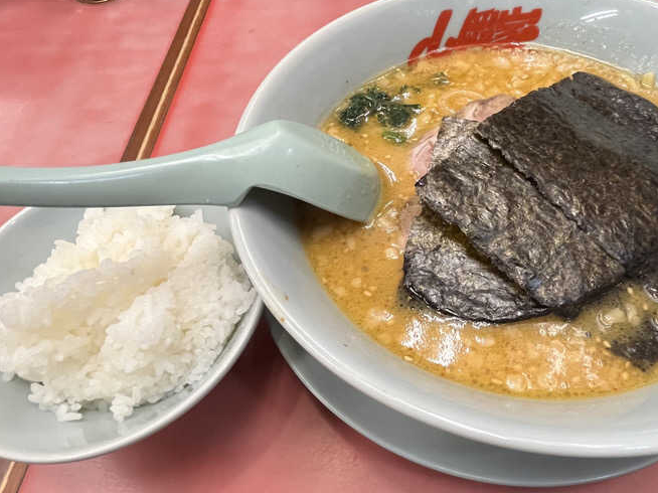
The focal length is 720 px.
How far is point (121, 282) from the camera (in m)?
0.29
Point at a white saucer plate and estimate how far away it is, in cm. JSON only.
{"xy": [446, 442], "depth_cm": 27.3}
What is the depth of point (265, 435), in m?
0.30
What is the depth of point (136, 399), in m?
0.27
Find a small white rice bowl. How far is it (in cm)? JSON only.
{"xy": [122, 313], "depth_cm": 28.6}
